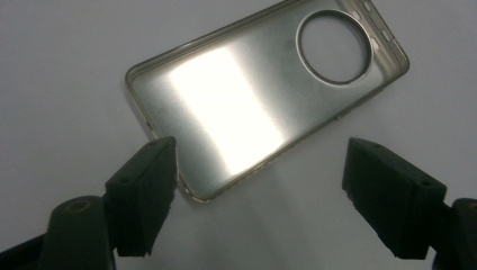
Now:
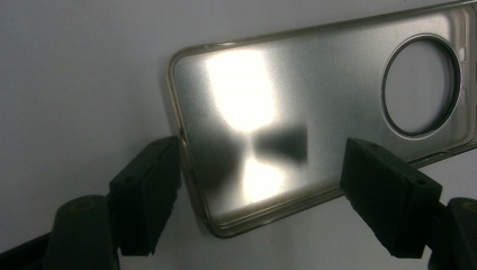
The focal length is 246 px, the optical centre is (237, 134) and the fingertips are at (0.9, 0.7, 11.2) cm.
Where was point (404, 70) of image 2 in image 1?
[315, 39]
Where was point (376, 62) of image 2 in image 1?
[287, 39]
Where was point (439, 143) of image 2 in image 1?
[375, 81]
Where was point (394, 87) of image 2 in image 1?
[312, 52]
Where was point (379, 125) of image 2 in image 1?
[313, 82]
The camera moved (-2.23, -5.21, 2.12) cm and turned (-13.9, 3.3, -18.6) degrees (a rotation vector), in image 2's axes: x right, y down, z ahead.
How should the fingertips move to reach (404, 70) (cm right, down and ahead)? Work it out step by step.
Match in image 1: (315, 39)
Lens distortion: small
Without the rotation = (315, 39) rotated by (13.9, -3.3, 18.6) degrees = (347, -1)
Shift in y = -1 − 70 = -71 px
Pixels from centre = -1 − 134 = -135 px
Depth = (focal length × move down − pixels from centre × move ahead) ÷ shift = (246 × (-5.21) − (-135) × 2.12) ÷ (-71) = (-1281.66 − (-286.2)) ÷ (-71) = -995.46 ÷ (-71) = 14.0 cm
Right of the camera = (x − centre x) × depth ÷ focal length = (404 − 237) × 14.0 ÷ 246 = 9.5 cm
Down from the camera = (y − centre y) × depth ÷ focal length = (70 − 134) × 14.0 ÷ 246 = -3.6 cm
Offset = (right, down, depth) − fingertips = (9.5, -3.6, 14.0) − (0.9, 0.7, 11.2) = (8.6, -4.3, 2.8) cm
Would closing now pinch that exact spot? no
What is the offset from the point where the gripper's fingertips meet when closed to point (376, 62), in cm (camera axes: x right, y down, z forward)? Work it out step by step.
Match in image 1: (287, 39)
Lens distortion: small
Without the rotation = (287, 39) rotated by (13.9, -3.3, 18.6) degrees = (319, -13)
Shift in y = -13 − 62 = -75 px
Pixels from centre = -13 − 134 = -147 px
Depth = (focal length × move down − pixels from centre × move ahead) ÷ shift = (246 × (-5.21) − (-147) × 2.12) ÷ (-75) = (-1281.66 − (-311.64)) ÷ (-75) = -970.02 ÷ (-75) = 12.9 cm
Right of the camera = (x − centre x) × depth ÷ focal length = (376 − 237) × 12.9 ÷ 246 = 7.3 cm
Down from the camera = (y − centre y) × depth ÷ focal length = (62 − 134) × 12.9 ÷ 246 = -3.8 cm
Offset = (right, down, depth) − fingertips = (7.3, -3.8, 12.9) − (0.9, 0.7, 11.2) = (6.4, -4.5, 1.7) cm
Would closing now pinch that exact spot? no
